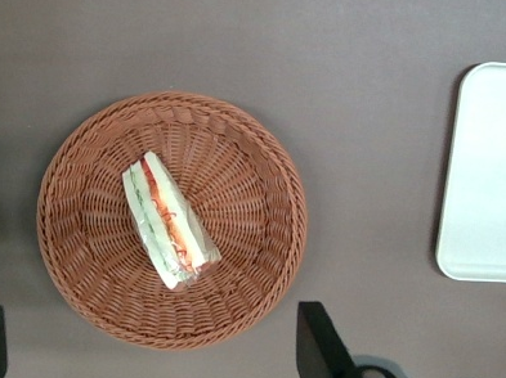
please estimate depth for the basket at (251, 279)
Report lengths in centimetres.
Roughly 58.8 centimetres.

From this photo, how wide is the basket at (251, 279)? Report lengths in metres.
0.292 metres

